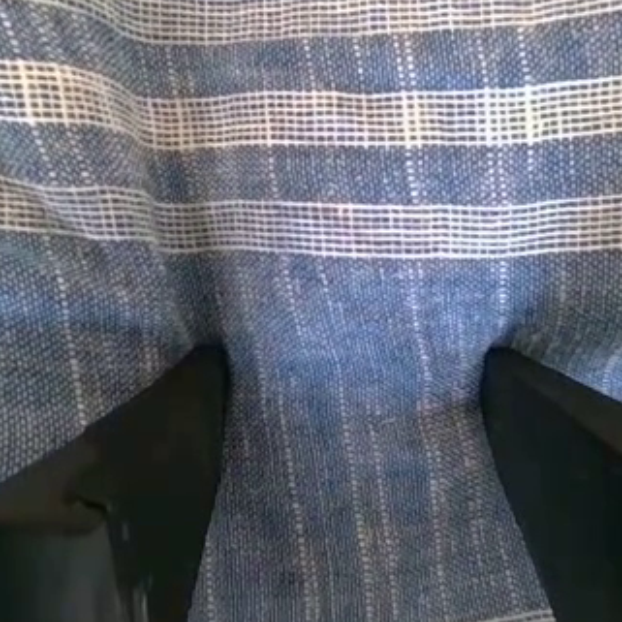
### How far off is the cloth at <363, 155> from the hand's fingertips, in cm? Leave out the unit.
4.0

